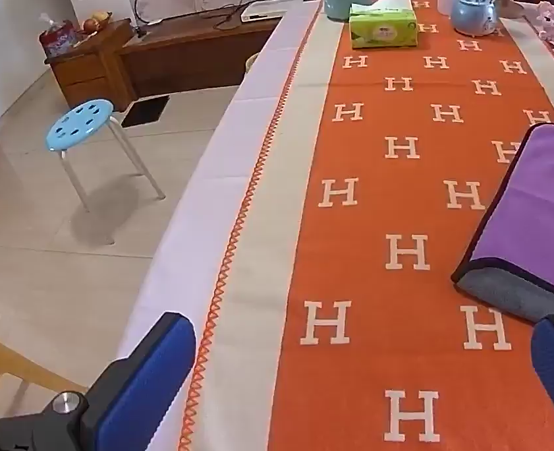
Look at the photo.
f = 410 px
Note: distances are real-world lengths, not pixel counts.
Input: Any idea how far pixel (262, 158) is from pixel (528, 159)?
Output: 14.2 inches.
Input: how far away is pixel (409, 345) from the camera in this shot
Output: 13.4 inches.
Input: Quick one: depth of pixel (492, 155)?
Output: 18.6 inches.
Input: Need to know the nearer one: pixel (528, 159) or pixel (289, 87).
Output: Pixel (528, 159).
Input: Camera-to-pixel (307, 64) range?
Output: 28.6 inches.
Input: Estimate how far from the lens pixel (363, 190) is.
Output: 18.9 inches.
Input: Please report the distance between the lens and pixel (262, 158).
Output: 22.0 inches.
Input: How far apart, point to point, are pixel (363, 190) and pixel (307, 64)?
Output: 14.3 inches.
